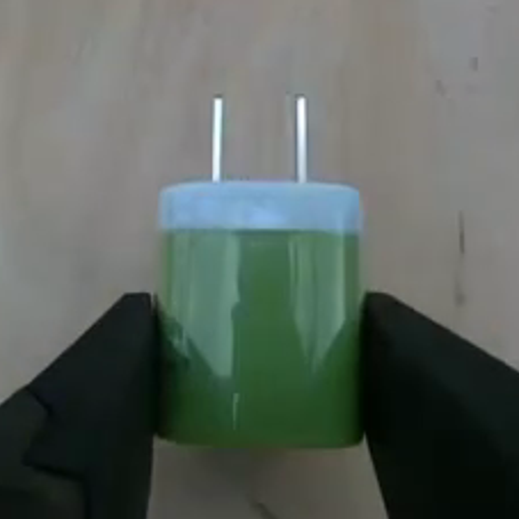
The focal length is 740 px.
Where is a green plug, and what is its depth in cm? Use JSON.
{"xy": [261, 309], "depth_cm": 9.0}
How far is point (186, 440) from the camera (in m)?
0.090
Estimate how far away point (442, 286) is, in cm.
12.2
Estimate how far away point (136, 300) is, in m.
0.102
